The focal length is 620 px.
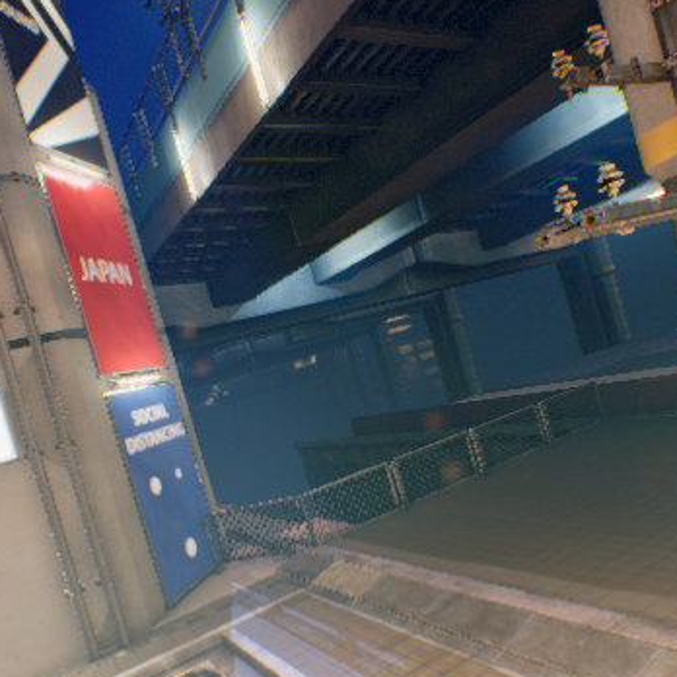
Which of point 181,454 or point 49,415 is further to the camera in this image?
point 181,454

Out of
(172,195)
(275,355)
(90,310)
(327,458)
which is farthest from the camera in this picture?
(275,355)

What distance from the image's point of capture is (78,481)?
34.7 feet

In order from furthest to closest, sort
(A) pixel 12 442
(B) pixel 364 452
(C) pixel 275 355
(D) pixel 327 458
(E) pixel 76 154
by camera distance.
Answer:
(C) pixel 275 355, (D) pixel 327 458, (B) pixel 364 452, (E) pixel 76 154, (A) pixel 12 442

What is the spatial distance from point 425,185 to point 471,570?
11.3 metres

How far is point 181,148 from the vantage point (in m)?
17.7

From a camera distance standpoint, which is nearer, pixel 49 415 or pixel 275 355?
pixel 49 415

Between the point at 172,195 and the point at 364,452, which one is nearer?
the point at 172,195

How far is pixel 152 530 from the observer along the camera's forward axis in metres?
11.9

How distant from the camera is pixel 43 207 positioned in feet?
38.9

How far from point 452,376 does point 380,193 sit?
132ft

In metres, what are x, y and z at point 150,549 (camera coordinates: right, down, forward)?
(-3.71, 4.16, 11.69)

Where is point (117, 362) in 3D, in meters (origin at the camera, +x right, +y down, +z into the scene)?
(-4.56, 0.53, 12.51)

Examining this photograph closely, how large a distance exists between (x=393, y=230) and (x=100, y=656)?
18.7m

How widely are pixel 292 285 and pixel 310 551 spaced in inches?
744

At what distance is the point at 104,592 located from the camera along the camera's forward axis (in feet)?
35.3

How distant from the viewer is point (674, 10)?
4300 mm

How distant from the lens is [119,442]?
11.8m

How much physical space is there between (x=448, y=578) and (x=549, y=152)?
13.6 meters

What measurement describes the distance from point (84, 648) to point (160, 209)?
45.9 ft

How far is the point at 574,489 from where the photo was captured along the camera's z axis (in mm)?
12220

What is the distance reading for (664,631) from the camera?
6340mm

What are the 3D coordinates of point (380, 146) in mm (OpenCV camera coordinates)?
(974, -4711, 16121)
